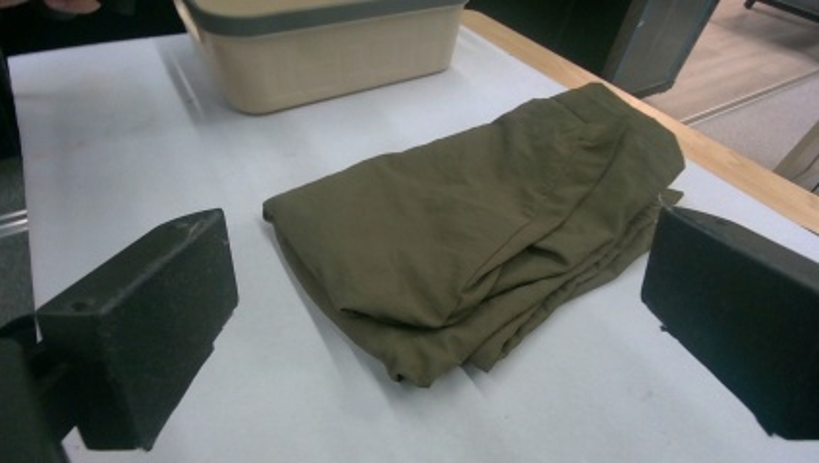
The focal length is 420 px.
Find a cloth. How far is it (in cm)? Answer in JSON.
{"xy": [445, 240], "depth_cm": 26.0}
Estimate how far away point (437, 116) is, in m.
0.404
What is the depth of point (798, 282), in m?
0.060
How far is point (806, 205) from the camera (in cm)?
38.3
